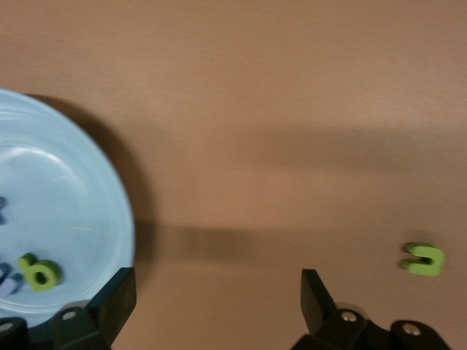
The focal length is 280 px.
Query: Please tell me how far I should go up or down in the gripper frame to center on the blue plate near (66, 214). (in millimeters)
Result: up 28
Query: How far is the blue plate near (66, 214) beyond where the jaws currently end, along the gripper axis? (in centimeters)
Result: 5.9
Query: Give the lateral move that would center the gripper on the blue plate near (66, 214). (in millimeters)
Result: left 123
